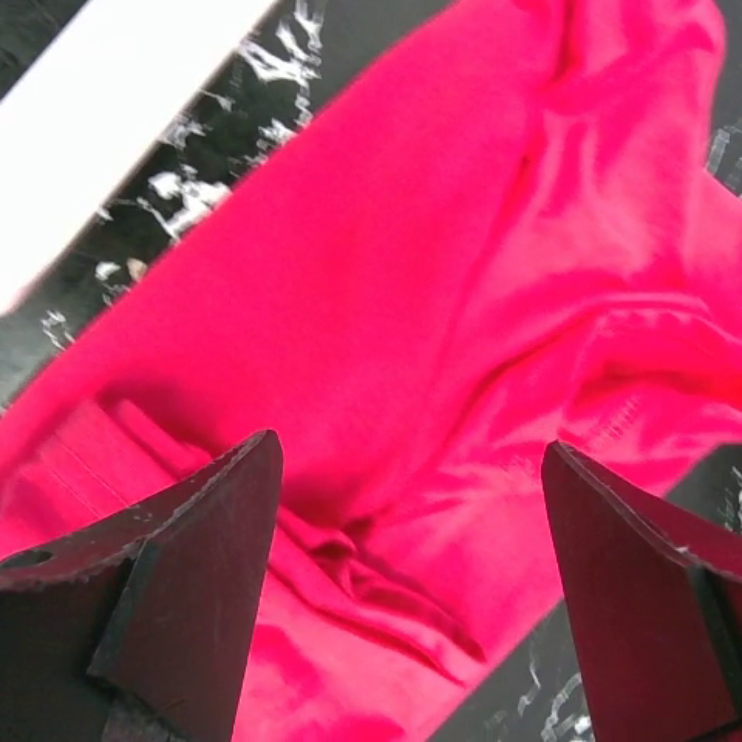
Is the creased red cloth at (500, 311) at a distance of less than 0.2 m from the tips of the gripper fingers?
yes
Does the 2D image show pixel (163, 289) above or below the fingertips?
above
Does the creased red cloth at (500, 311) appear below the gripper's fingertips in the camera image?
no
